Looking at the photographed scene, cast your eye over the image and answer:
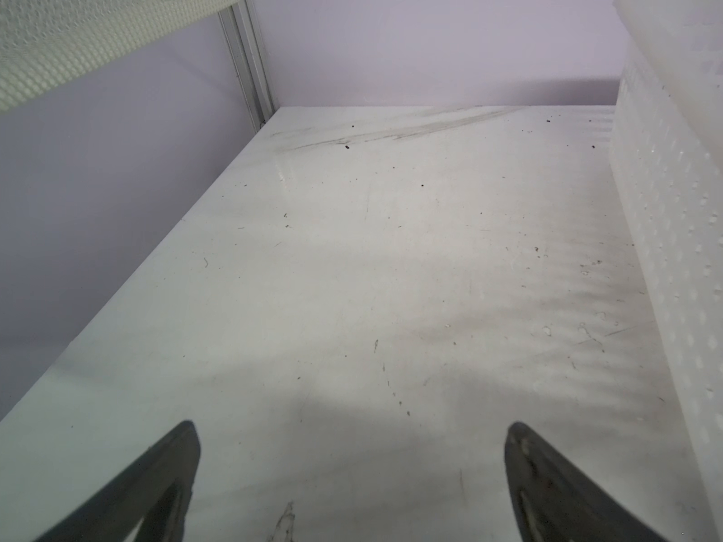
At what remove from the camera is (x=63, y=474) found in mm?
151

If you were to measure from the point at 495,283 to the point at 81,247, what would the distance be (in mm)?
305

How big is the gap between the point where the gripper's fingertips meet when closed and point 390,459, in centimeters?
5.9

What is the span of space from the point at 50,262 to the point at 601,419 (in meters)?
0.349

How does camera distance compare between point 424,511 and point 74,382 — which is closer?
point 424,511

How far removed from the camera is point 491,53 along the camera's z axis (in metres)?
0.349

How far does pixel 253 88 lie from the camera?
423mm

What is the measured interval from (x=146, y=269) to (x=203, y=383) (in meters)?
0.122

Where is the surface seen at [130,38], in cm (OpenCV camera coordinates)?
(-11.4, -10.8, 14.7)

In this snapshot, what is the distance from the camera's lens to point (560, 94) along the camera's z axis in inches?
14.05

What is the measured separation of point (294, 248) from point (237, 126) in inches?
10.42

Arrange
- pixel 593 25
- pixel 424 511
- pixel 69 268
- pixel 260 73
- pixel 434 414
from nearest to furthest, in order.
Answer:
pixel 424 511, pixel 434 414, pixel 69 268, pixel 593 25, pixel 260 73

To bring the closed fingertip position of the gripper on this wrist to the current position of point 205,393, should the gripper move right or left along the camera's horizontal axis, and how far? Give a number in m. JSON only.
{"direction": "left", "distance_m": 0.085}

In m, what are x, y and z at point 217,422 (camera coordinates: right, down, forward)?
(-0.076, 0.075, 0.160)

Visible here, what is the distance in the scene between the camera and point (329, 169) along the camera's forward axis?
308mm

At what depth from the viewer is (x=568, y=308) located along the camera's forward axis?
0.589 feet

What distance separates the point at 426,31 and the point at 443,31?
0.019 m

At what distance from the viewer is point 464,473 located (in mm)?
136

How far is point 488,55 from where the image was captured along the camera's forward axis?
0.351m

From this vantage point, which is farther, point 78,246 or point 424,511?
point 78,246

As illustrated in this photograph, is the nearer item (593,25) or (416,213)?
(416,213)

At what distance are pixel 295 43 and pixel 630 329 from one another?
447mm

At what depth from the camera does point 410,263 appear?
216 mm

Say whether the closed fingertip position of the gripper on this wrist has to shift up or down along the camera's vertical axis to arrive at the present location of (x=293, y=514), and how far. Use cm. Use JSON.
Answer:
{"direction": "down", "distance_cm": 4.8}

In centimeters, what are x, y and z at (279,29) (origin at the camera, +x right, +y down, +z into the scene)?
(-10.7, -29.2, 38.8)

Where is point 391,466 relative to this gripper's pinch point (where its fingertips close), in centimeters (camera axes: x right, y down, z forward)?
(1.6, 3.3, 4.5)

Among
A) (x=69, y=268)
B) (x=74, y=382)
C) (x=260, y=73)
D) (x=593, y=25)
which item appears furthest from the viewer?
(x=260, y=73)
